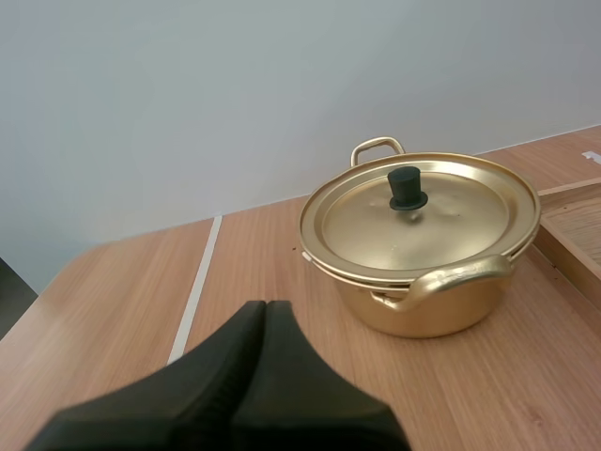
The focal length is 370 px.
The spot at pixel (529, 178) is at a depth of 40 centimetres.
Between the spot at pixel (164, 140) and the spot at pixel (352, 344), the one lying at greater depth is the spot at pixel (164, 140).
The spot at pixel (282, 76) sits 41 centimetres from the camera.
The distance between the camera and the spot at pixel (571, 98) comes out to 44 centimetres.
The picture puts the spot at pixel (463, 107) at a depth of 44 centimetres.
